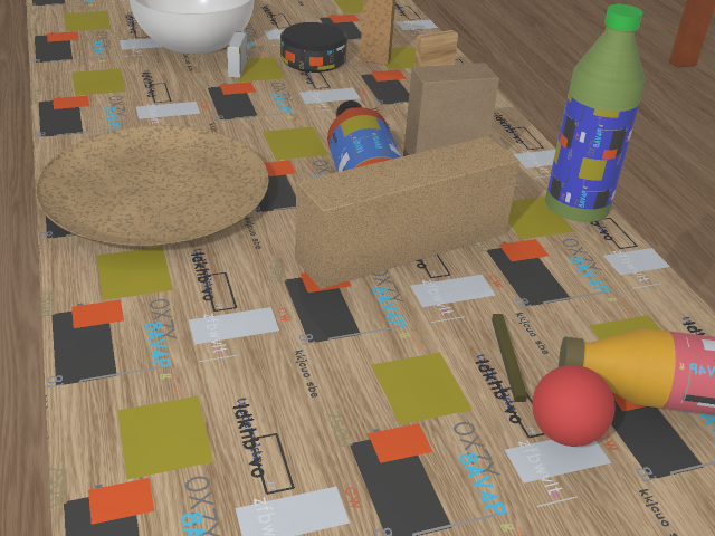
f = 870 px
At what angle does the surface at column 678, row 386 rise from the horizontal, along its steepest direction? Roughly 72°
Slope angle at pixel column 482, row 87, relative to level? Roughly 90°
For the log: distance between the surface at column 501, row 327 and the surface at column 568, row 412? Roughly 13 centimetres
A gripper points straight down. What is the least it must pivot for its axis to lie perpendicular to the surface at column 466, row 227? Roughly 90°
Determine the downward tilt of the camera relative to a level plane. Roughly 37°
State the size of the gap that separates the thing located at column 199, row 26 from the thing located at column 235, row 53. Roughly 1 centimetre
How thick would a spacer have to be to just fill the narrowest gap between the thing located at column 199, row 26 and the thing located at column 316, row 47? Roughly 5 centimetres
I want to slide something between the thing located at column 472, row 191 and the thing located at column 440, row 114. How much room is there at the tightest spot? Roughly 5 centimetres
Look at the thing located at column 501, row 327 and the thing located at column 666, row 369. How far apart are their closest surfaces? Roughly 3 centimetres
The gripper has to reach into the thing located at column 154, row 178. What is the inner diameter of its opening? Roughly 22 centimetres
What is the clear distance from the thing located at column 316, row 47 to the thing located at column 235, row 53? Roughly 4 centimetres
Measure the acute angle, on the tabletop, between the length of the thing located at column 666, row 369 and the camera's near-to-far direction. Roughly 85°
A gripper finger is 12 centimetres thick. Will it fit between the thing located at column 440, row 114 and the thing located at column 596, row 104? No
